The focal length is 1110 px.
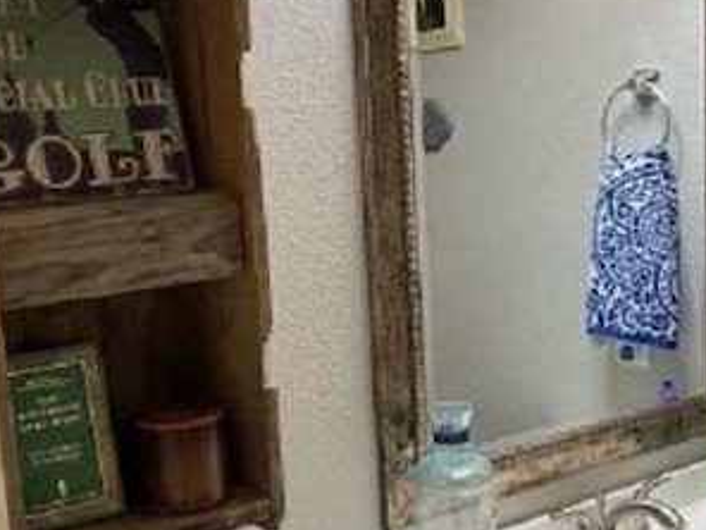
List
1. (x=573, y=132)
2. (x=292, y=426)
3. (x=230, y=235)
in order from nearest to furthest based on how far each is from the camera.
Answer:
(x=230, y=235) → (x=292, y=426) → (x=573, y=132)

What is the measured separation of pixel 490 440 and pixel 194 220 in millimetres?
686

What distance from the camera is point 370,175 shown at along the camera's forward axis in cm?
141

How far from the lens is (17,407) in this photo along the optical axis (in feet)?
3.58

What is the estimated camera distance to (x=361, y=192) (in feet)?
4.61

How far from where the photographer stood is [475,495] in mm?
1514

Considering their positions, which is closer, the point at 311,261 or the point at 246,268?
the point at 246,268

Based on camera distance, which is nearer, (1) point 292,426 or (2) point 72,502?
(2) point 72,502

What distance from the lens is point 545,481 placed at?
162 cm

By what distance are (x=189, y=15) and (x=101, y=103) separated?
128mm

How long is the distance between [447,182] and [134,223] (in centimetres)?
58

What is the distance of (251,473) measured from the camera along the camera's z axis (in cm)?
115

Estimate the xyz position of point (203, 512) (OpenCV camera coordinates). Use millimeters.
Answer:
(-148, 246, 1110)

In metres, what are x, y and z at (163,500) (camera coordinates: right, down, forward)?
(-0.19, 0.24, 1.11)

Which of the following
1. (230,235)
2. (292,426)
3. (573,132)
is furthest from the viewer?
(573,132)

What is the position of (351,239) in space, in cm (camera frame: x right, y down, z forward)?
(0, -3, 140)

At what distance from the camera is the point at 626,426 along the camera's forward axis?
172 cm

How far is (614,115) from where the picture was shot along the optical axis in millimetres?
1712

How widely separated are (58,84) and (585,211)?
890 mm

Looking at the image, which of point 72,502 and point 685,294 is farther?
point 685,294

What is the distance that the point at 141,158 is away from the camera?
3.64 ft

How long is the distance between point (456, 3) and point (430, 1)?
5 centimetres

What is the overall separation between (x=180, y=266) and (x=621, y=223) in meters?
0.88
